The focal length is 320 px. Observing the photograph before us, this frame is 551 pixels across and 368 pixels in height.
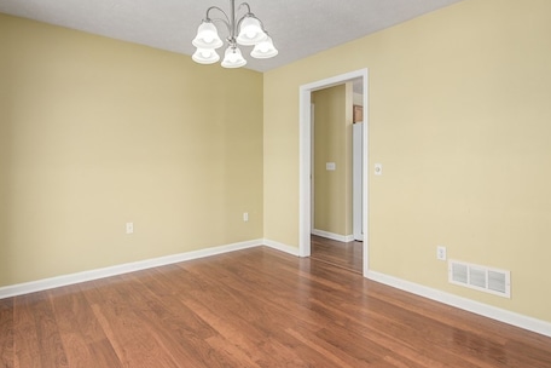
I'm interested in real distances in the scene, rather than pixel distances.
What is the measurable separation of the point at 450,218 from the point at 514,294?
0.69 metres

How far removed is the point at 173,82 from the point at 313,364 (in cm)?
327

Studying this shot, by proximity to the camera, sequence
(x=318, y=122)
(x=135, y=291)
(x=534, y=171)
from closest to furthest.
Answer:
1. (x=534, y=171)
2. (x=135, y=291)
3. (x=318, y=122)

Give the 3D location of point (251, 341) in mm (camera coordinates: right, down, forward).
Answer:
(-176, 1078, 2314)

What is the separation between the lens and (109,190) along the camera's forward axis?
3401 millimetres

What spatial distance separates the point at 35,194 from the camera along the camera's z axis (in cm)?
295

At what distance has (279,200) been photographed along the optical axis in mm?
4678

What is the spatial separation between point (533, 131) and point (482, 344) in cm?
156

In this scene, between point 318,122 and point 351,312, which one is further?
point 318,122

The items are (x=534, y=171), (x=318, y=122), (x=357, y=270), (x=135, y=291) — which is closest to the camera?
(x=534, y=171)

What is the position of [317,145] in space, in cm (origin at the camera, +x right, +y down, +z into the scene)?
(69, -67, 560)

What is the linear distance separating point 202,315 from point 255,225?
2.25 m

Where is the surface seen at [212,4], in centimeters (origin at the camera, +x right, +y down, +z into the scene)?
(-54, -153, 261)

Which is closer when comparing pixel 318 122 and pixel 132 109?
pixel 132 109

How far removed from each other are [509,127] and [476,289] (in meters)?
1.33

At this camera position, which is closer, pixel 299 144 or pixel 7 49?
pixel 7 49

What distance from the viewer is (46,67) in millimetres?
2930

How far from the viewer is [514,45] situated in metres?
2.58

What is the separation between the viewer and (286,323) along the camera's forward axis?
102 inches

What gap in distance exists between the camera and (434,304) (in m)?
3.04

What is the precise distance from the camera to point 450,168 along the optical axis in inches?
118

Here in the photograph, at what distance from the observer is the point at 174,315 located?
8.68 feet

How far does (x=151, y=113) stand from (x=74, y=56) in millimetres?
963
